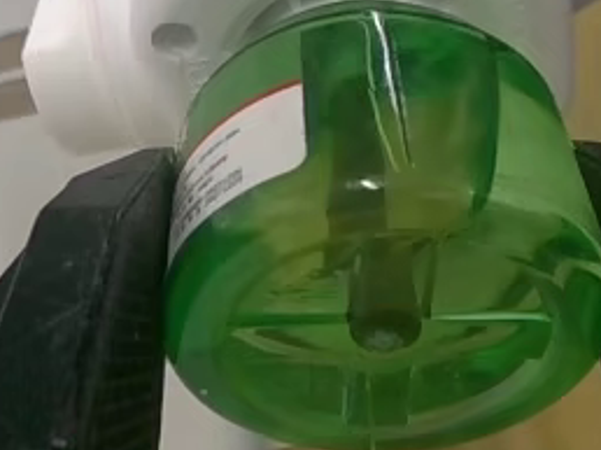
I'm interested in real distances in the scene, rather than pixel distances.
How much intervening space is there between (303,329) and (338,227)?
0.043ft

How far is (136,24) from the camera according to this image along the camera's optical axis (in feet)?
0.34

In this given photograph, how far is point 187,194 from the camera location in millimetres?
85

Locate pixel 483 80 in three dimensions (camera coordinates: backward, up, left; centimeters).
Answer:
(-8.6, 1.4, -1.7)

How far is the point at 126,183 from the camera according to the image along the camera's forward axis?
8.6 cm

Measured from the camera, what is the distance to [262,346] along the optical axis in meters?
0.09

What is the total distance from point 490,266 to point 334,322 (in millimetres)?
15

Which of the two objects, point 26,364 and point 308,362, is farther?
point 308,362

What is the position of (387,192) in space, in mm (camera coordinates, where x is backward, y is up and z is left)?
(-74, 3, -7)

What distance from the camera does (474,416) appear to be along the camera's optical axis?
0.307 feet

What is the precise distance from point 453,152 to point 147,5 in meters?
0.04

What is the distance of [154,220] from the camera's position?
0.09 m

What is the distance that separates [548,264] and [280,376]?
0.03 metres

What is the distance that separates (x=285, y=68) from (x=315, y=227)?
1.8cm

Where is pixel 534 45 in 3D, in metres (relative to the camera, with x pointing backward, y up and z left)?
(-0.105, 0.021, -0.027)

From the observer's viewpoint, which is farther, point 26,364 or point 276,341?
point 276,341

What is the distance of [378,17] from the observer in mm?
90

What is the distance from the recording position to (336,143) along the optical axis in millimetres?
78

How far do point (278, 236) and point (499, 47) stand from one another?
0.03m

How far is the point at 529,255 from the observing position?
0.258 feet
